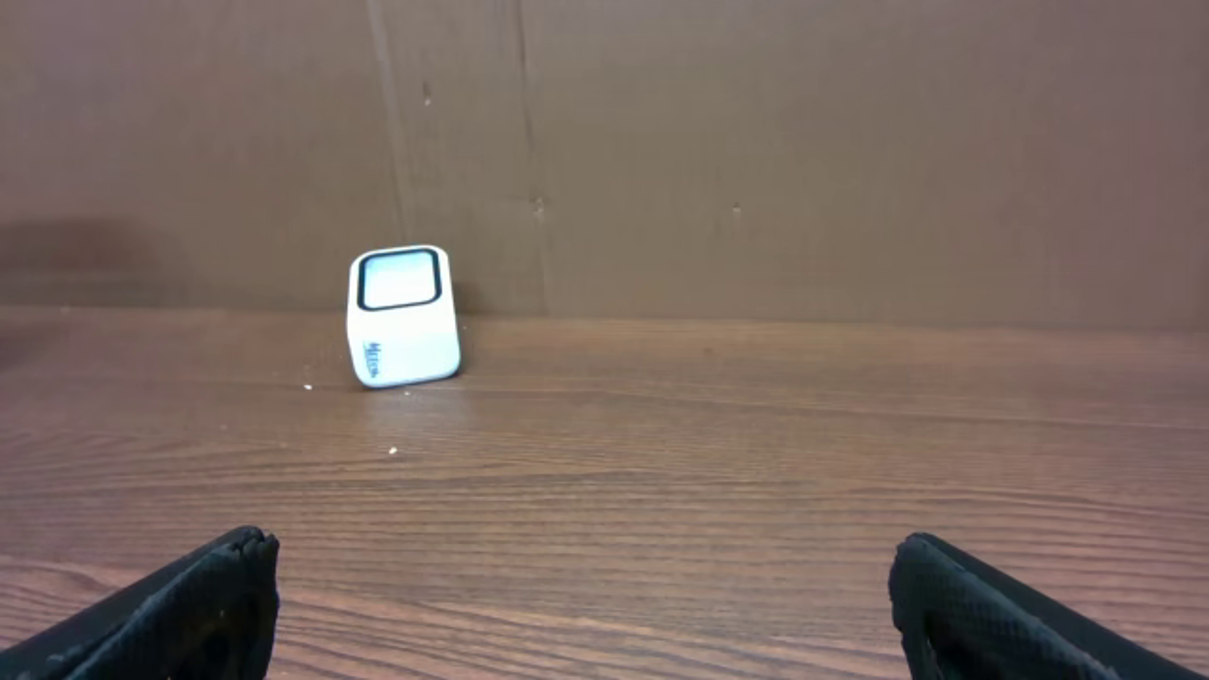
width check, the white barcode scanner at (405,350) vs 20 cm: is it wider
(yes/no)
no

